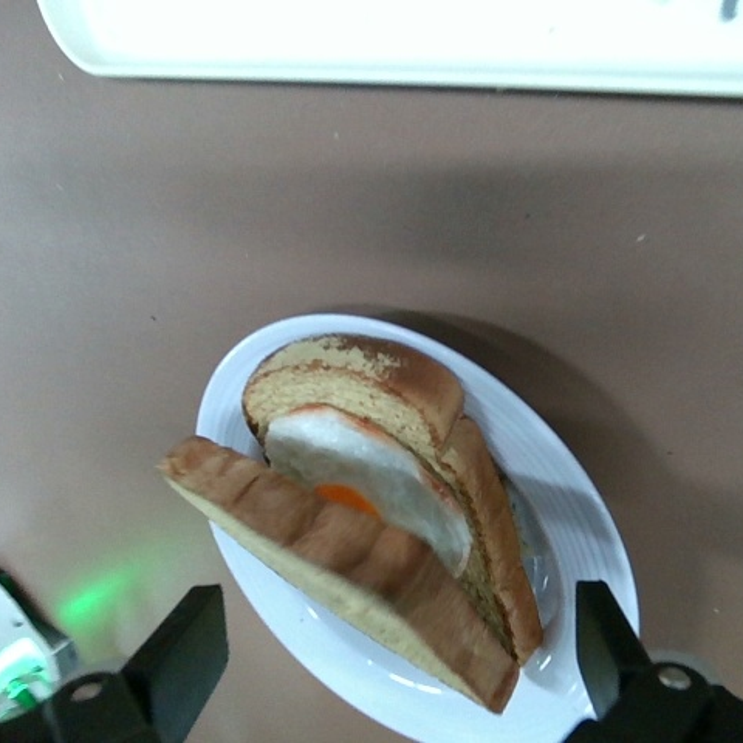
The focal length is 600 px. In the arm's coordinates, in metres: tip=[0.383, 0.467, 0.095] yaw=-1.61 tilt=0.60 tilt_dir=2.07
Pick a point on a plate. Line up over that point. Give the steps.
Plate: at (567, 527)
Where the gripper would land: (483, 498)
Gap right in the image ≈ 0.025 m
Gap up in the image ≈ -0.011 m
Image right, in the arm's axes = (cos(yaw), sin(yaw)) = (cos(-1.61), sin(-1.61)) = (-0.039, -0.999)
Image up, in the arm's axes = (-sin(yaw), cos(yaw)) = (0.999, -0.039)
Move = gap right × image right + gap up × image up = 0.025 × (-0.039, -0.999) + (-0.011) × (0.999, -0.039) = (-0.012, -0.025) m
Target = tip + move = (0.383, 0.467) + (-0.012, -0.025) = (0.371, 0.442) m
Distance to move = √((-0.012)² + (-0.025)²) = 0.028 m
Lined up before moving (within 0.02 m)? 0.028 ≥ 0.02, so no
